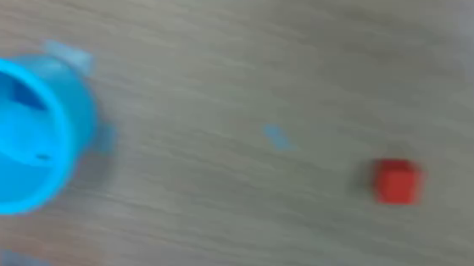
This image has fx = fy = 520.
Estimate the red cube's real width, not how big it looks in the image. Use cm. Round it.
3cm

